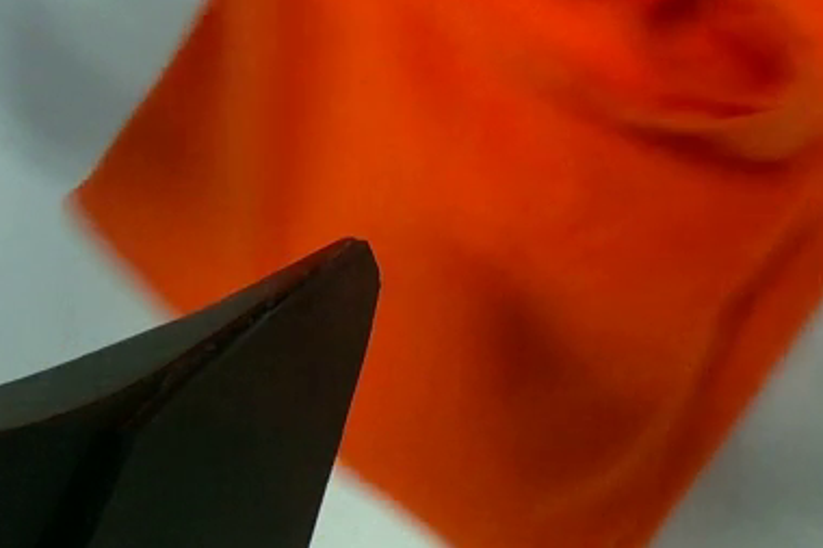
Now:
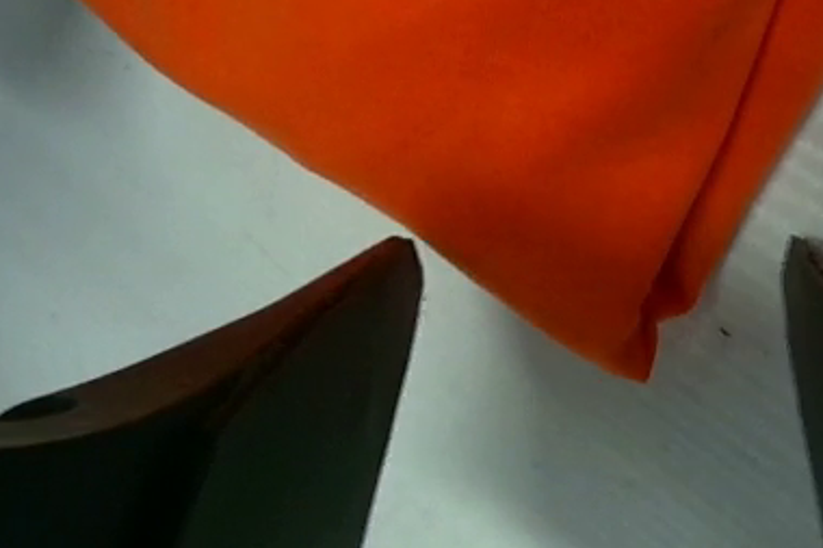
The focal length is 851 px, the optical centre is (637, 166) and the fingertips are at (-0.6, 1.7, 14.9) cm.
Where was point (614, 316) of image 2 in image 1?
out of view
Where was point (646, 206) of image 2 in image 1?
[598, 529]
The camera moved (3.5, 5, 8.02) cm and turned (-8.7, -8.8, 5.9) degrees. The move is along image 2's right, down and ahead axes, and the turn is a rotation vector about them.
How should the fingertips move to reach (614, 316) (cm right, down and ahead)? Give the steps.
Same point in image 1: out of view, so can't triangulate
Depth by eye ≈ 15.4 cm
Right of the camera = (x - centre x) · depth / focal length = (614 - 637) · 15.4 / 851 = -0.4 cm
Down from the camera = (y - centre y) · depth / focal length = (316 - 166) · 15.4 / 851 = 2.7 cm
From the fingertips = (right, down, depth) - fingertips = (-0.4, 2.7, 15.4) - (-0.6, 1.7, 14.9) = (0.2, 1.0, 0.5) cm
If I closed now, would that point be between the fingertips? maybe
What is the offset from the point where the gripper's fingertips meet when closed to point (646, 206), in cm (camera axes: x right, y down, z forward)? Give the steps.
Same point in image 1: (598, 529)
Lens distortion: small
With the camera's turn undone = (598, 529) rotated by (8.7, 8.8, -5.9) degrees = (757, 382)
Shift in y = 382 - 206 = 176 px
Pixels from centre = 382 - 166 = 216 px
Depth = (focal length · move down - pixels from centre · move ahead) / shift = (851 · 5 - 216 · 8.02) / 176 = (4255 - 1732.32) / 176 = 2522.68 / 176 = 14.3 cm
Right of the camera = (x - centre x) · depth / focal length = (646 - 637) · 14.3 / 851 = 0.2 cm
Down from the camera = (y - centre y) · depth / focal length = (206 - 166) · 14.3 / 851 = 0.7 cm
From the fingertips = (right, down, depth) - fingertips = (0.2, 0.7, 14.3) - (-0.6, 1.7, 14.9) = (0.8, -1.0, -0.6) cm
If I closed now, would that point be between the fingertips? maybe
